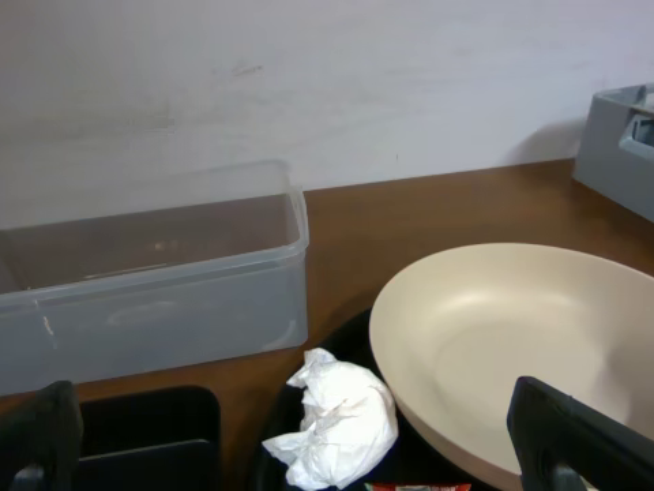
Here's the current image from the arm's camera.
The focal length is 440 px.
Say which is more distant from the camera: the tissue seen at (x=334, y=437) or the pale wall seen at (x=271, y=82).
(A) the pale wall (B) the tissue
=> A
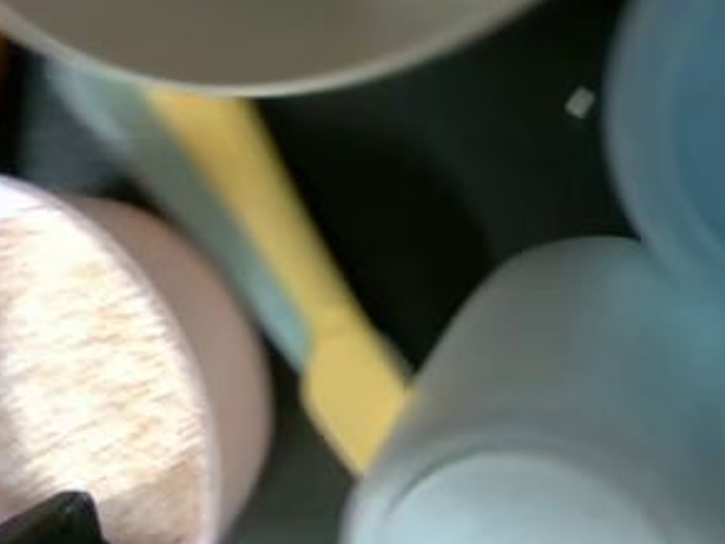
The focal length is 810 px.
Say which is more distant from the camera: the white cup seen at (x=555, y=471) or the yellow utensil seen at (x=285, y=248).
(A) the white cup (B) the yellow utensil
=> B
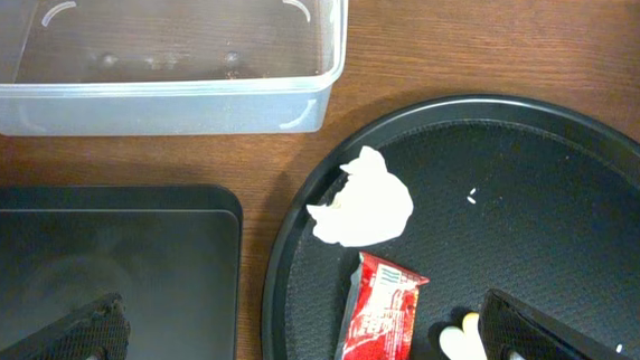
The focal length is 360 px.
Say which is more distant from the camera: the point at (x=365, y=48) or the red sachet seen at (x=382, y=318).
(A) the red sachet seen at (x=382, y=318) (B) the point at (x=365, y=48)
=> B
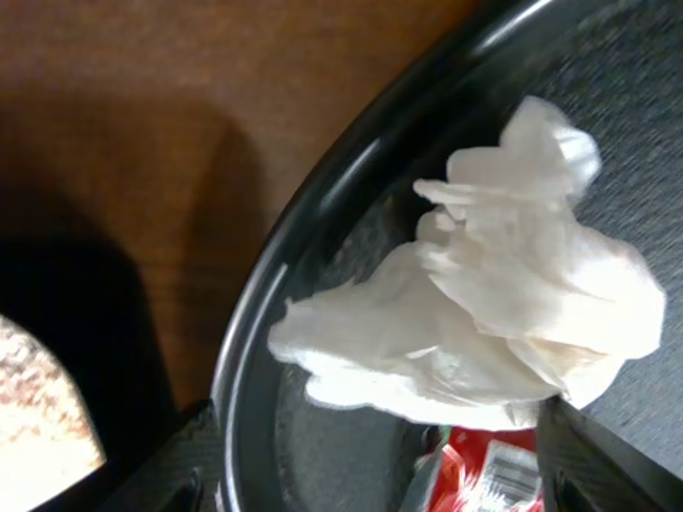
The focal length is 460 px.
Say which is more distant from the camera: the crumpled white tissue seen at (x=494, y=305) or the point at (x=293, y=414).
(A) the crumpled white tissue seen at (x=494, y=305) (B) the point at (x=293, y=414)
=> B
